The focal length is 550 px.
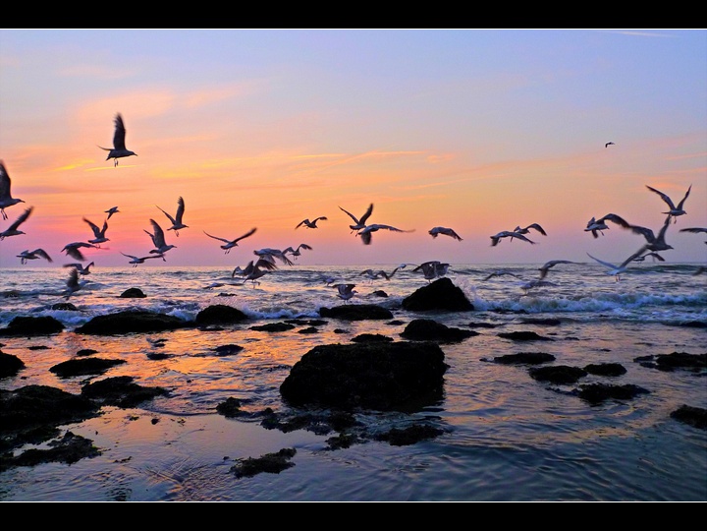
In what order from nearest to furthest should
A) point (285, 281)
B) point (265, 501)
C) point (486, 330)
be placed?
1. point (265, 501)
2. point (486, 330)
3. point (285, 281)

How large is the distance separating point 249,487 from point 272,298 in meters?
27.9

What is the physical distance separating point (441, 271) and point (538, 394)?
16.9 meters

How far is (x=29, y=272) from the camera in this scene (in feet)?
222

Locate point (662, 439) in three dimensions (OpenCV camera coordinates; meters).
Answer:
(4.63, 2.60, 8.26)

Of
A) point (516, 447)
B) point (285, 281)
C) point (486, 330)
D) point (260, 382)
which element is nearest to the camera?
point (516, 447)

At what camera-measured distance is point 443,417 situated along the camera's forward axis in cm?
944

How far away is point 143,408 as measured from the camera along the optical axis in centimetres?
1030

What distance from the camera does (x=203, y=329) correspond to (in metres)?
21.4

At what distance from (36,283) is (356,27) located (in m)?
49.1

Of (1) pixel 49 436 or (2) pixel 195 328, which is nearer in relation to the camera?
(1) pixel 49 436

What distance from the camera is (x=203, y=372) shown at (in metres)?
13.5

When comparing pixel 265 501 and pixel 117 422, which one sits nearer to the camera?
pixel 265 501

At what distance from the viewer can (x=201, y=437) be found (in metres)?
8.67

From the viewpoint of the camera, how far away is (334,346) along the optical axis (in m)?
11.7

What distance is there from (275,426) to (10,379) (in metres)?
7.81

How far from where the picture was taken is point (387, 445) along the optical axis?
8.05m

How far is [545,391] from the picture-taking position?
36.1ft

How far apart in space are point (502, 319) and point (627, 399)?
44.7ft

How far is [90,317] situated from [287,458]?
2127cm

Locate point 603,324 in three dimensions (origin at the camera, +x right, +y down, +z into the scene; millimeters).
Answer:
(9966, 2330, 21969)

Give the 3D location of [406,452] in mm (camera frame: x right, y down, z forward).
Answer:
(743, 2646, 7793)

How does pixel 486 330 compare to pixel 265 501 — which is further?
pixel 486 330
